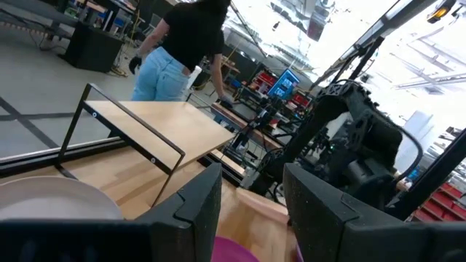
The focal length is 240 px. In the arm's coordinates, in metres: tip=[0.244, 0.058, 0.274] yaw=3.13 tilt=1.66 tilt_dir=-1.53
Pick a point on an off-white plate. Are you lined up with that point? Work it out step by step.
Off-white plate: at (39, 196)
Spot straight below the gripper: below the picture
Gap right in the picture ≈ -0.197 m
Gap up in the picture ≈ 0.229 m
Picture right, in the arm's axes = (cos(yaw), sin(yaw)) = (cos(3.13), sin(3.13)) = (-1.000, 0.012)
Picture up, in the arm's axes = (-sin(yaw), cos(yaw)) = (-0.012, -1.000)
Move = gap right * picture right + gap up * picture up = -0.197 * (-1.000, 0.012) + 0.229 * (-0.012, -1.000) = (0.194, -0.231) m
Goal = tip + move = (0.244, 0.058) + (0.194, -0.231) = (0.438, -0.173) m
Length of the move = sqrt(0.194^2 + (-0.231)^2) = 0.302 m
Lined up (within 0.02 m)? 0.302 >= 0.02, so no
